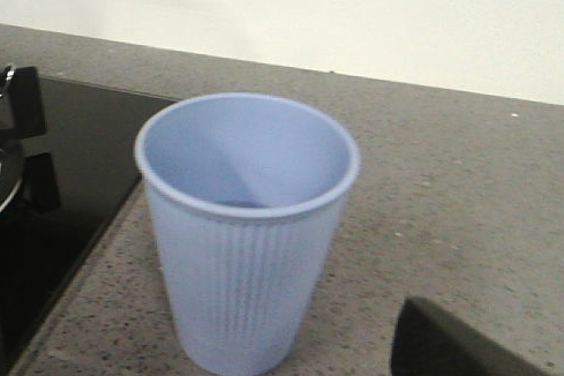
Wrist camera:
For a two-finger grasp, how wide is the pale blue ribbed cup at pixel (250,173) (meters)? Around 0.072 m.
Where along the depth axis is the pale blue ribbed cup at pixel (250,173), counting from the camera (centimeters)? Around 25.7 cm.
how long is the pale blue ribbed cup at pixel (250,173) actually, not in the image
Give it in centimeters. Around 11.7 cm.
